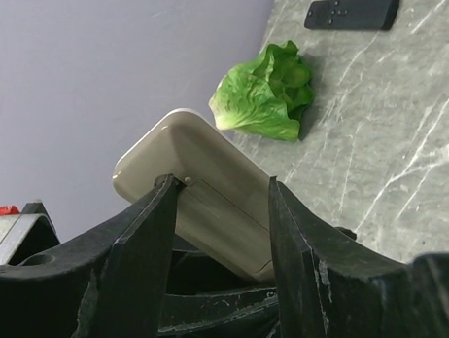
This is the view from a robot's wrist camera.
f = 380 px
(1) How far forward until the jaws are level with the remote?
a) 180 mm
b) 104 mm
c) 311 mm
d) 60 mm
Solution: c) 311 mm
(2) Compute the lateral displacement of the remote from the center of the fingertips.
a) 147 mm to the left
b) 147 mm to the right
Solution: b) 147 mm to the right
